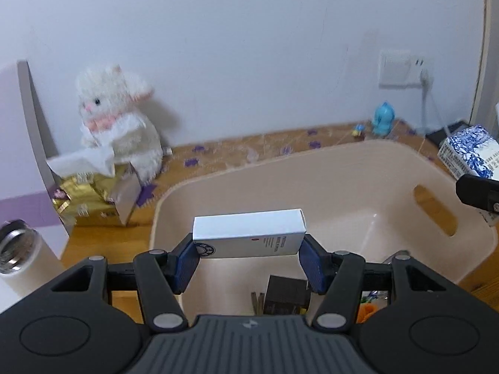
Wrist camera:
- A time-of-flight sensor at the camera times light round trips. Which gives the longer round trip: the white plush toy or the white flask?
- The white plush toy
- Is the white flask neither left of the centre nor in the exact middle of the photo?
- No
